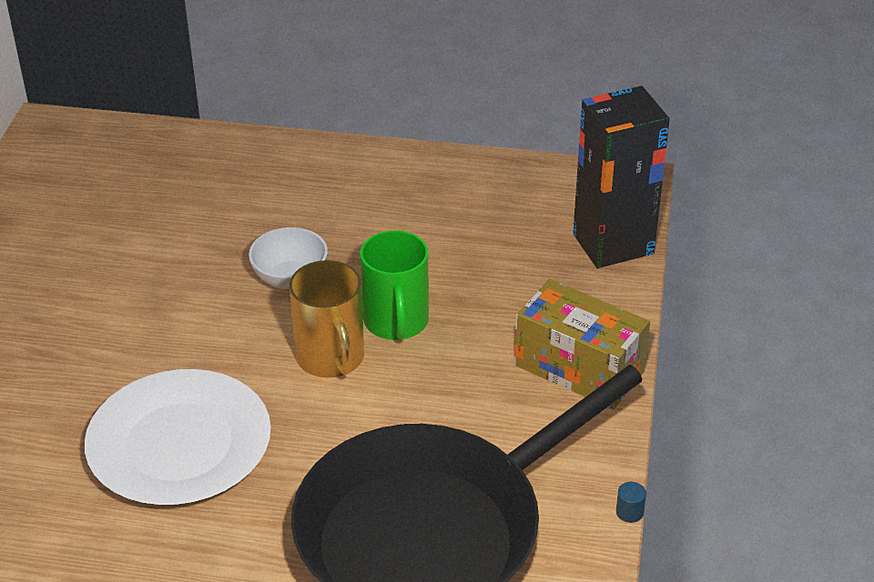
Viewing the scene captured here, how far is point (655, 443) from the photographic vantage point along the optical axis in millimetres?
2927

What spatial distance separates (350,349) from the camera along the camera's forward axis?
1714 mm

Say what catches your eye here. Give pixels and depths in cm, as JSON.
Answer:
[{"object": "box", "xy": [619, 175], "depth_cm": 177.8}, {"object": "cylinder", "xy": [631, 502], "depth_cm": 155.3}]

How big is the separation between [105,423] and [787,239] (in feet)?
6.701

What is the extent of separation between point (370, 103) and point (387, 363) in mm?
2076

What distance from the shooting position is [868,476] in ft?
9.399

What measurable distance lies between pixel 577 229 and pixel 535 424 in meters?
0.312

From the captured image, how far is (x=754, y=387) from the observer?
119.46 inches

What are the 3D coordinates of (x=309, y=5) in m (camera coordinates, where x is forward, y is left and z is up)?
(4.081, 0.331, 0.742)

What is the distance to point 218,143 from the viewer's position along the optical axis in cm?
205.3

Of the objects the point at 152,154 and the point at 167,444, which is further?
the point at 152,154

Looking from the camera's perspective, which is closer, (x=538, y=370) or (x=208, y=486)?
(x=208, y=486)

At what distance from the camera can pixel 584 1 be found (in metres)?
4.088

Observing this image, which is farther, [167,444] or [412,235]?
[412,235]

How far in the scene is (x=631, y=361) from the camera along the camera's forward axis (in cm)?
167.8

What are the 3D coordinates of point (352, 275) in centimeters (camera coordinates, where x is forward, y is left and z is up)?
(170.8, 9.1, 1.7)

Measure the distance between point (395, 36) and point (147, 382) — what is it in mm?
2388

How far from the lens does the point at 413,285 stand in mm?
1728
